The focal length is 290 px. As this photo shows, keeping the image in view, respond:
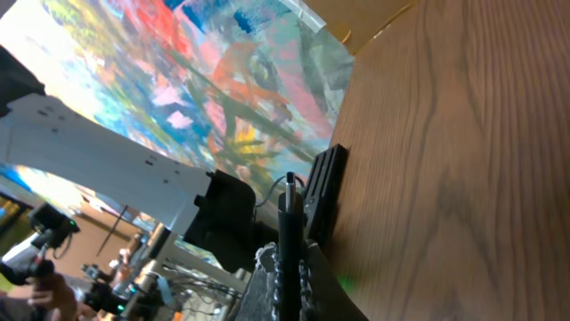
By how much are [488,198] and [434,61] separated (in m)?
0.253

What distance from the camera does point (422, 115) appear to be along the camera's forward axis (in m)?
0.365

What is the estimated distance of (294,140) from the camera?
3.654 feet

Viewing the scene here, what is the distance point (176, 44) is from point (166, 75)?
17.8 centimetres

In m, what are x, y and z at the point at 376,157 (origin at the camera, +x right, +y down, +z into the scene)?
(0.129, -0.002, 0.398)

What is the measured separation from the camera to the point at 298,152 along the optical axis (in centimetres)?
116.1

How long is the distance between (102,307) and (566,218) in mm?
1407

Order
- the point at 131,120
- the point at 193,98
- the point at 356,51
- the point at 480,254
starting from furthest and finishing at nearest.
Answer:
the point at 131,120
the point at 193,98
the point at 356,51
the point at 480,254

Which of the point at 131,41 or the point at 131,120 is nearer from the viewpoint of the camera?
the point at 131,41

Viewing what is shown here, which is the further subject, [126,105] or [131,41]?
[126,105]

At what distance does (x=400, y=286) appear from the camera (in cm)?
25.5

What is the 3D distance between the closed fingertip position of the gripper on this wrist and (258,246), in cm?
25.1

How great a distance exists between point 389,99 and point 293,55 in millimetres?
436

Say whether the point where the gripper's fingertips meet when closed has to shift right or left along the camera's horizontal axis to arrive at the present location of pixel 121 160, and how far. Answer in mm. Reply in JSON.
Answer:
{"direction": "left", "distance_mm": 158}

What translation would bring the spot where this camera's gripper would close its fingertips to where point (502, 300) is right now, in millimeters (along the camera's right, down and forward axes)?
(145, 58, 93)

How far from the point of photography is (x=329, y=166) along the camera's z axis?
0.448 meters

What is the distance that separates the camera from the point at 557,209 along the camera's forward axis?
192 millimetres

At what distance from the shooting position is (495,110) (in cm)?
27.7

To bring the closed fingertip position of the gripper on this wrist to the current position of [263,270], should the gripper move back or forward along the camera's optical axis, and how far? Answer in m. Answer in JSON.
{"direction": "back", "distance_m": 0.019}

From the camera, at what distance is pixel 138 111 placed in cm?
133.8

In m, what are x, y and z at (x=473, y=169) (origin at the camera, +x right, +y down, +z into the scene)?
(0.173, 0.010, 0.260)

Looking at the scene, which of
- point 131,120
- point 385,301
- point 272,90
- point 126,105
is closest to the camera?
point 385,301

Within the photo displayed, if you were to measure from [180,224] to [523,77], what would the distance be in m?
0.366

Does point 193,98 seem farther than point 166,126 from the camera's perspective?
No

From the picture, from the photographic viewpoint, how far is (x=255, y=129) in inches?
45.08

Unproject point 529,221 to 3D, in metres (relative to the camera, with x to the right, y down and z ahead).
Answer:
(0.173, 0.044, 0.201)

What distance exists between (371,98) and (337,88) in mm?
357
